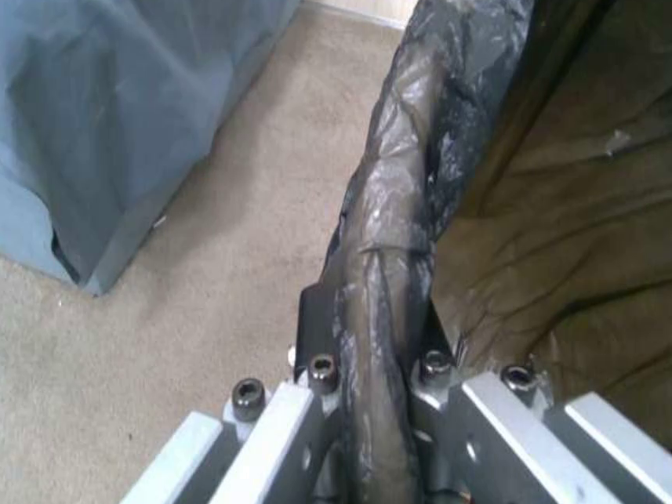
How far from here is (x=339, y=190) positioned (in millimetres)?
618

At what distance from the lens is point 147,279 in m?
0.487

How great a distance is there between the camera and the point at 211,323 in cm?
46.4

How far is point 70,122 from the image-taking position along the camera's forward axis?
0.924 feet

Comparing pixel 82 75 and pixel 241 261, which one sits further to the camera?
pixel 241 261

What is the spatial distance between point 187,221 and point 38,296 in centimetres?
19.2

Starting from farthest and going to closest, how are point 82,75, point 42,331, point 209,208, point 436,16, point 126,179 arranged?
point 209,208
point 42,331
point 126,179
point 82,75
point 436,16

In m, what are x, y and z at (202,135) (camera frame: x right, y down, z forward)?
(-0.149, -0.097, 0.425)

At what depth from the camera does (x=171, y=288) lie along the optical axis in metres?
0.482

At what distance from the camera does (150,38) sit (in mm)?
337

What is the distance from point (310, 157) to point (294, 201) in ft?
0.293

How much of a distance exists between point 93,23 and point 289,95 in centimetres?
47.8

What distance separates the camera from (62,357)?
41.7 centimetres

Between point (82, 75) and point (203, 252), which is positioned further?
point (203, 252)

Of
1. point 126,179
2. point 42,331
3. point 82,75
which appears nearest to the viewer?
point 82,75

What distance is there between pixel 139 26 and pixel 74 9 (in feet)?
0.181

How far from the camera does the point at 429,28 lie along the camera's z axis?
148 mm

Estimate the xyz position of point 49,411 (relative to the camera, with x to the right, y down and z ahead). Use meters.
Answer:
(-0.299, 0.124, 0.384)

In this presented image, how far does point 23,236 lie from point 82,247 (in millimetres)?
177

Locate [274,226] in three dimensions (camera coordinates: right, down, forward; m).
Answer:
(-0.092, -0.028, 0.561)

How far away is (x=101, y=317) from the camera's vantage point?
450mm

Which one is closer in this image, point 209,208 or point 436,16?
point 436,16

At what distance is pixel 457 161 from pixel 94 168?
295 millimetres
